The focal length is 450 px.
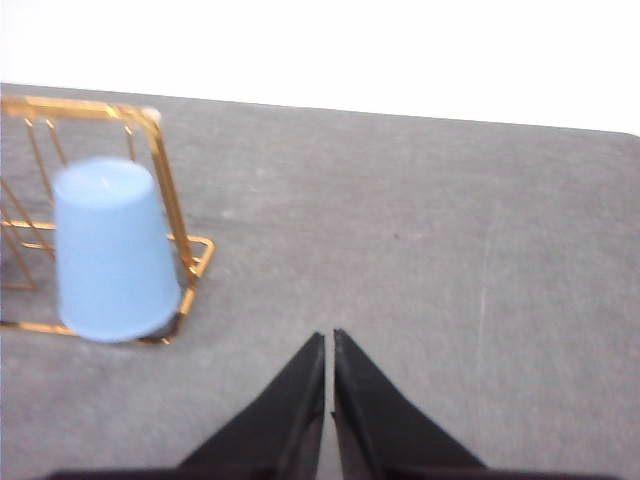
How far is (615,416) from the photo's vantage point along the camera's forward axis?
0.335 meters

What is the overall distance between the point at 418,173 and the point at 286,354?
30.9 centimetres

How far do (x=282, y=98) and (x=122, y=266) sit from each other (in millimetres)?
479

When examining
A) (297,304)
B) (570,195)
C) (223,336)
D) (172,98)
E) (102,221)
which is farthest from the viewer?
(172,98)

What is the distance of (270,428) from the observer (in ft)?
0.249

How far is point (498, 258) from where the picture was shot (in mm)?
459

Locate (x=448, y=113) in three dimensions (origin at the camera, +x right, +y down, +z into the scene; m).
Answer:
(0.181, -0.189, 0.685)

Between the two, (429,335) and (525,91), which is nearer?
(429,335)

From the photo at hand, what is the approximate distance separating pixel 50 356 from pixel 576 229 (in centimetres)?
51.9

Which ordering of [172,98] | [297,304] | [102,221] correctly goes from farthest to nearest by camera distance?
[172,98], [297,304], [102,221]

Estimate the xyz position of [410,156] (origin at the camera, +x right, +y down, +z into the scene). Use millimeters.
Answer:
(109, -110, 603)

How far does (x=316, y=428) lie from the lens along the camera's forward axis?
9.3cm

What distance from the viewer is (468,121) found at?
686 mm

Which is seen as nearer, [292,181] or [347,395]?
[347,395]

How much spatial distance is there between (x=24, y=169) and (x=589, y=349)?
63.6cm

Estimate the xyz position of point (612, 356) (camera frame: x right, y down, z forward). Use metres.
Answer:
(0.234, 0.097, 0.374)

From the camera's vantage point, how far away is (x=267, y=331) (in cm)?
38.2

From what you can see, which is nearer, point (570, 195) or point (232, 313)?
point (232, 313)

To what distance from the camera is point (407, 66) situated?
2.128ft

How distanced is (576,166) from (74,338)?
0.604 m

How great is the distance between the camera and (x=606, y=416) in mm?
335

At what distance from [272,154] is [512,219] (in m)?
0.307

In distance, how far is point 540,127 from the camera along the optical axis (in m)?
0.676
